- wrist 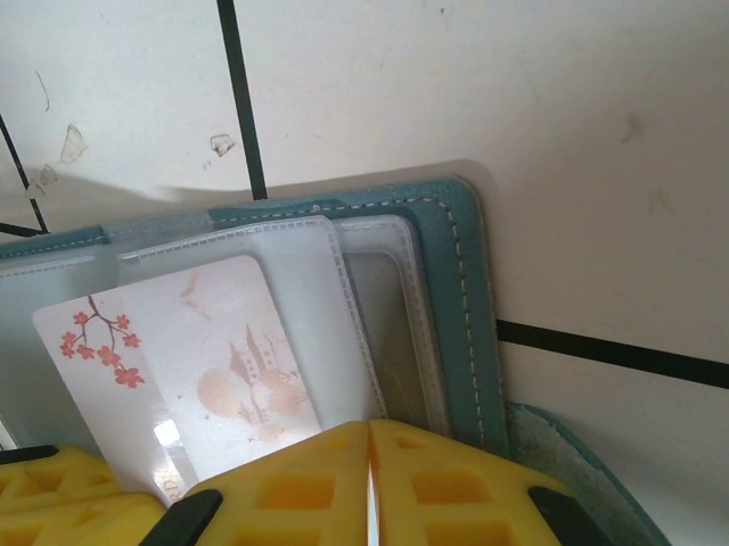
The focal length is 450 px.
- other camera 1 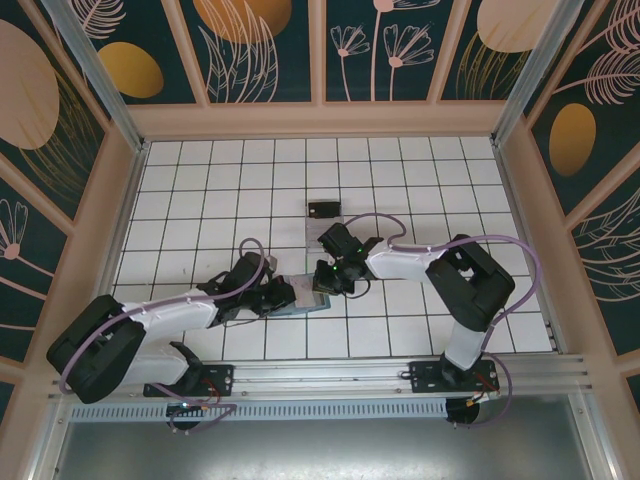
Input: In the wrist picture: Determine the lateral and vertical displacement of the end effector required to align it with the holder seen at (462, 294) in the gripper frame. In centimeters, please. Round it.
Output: 1 centimeter to the right; 4 centimeters up
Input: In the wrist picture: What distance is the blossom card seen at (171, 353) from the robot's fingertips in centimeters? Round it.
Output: 5 centimeters
